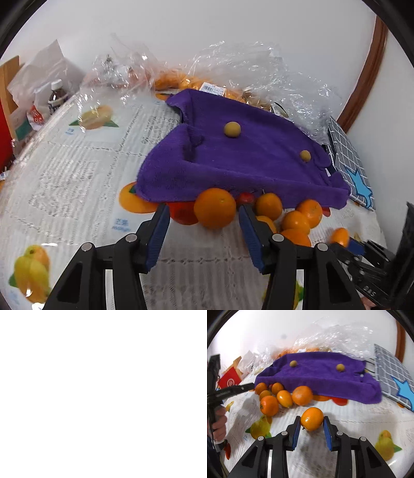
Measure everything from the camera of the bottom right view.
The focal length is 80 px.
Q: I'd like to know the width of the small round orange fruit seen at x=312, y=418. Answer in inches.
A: 1.2 inches
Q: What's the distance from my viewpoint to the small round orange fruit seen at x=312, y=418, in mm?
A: 103 millimetres
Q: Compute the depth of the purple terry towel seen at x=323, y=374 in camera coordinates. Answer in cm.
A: 22.2 centimetres
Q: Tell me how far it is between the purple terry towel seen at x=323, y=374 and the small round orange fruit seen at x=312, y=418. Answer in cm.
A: 15.6 centimetres
